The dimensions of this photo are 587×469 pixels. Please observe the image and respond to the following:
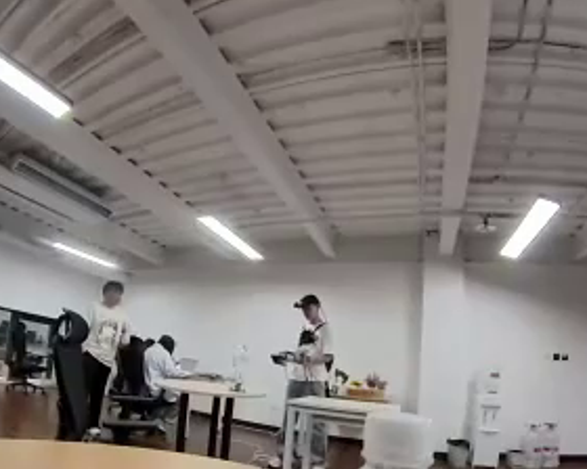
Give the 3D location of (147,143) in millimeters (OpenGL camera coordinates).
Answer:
(-1385, 921, -2976)

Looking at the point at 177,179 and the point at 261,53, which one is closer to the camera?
the point at 261,53

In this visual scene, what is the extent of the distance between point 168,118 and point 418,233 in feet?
10.550

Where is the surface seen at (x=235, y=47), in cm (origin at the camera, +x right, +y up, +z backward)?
(-37.5, 125.0, -203.5)

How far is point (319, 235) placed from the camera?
3.882m

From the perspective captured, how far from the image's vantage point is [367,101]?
232.7 cm

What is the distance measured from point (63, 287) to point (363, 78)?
5035mm

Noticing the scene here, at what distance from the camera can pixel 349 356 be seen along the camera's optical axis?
3759 mm

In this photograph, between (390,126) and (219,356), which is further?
(219,356)

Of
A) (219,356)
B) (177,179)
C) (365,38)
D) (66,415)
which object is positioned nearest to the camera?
(66,415)

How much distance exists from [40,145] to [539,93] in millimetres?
4377

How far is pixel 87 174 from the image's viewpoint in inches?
133.42

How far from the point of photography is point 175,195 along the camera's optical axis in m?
3.829

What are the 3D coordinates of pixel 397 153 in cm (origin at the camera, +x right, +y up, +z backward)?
(90.3, 73.8, -278.7)

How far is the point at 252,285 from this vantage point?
458.8 centimetres

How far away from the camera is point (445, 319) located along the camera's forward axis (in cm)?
341.7

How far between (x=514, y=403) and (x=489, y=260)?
5.848ft

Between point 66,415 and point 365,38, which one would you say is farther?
point 365,38

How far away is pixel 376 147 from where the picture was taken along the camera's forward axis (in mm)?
2771

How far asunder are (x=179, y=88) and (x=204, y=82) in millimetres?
532

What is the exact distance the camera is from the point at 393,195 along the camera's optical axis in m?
3.410

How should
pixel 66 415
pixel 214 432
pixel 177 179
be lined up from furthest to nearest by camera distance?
pixel 177 179 → pixel 214 432 → pixel 66 415

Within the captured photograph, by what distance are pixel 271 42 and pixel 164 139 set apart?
143.8 cm
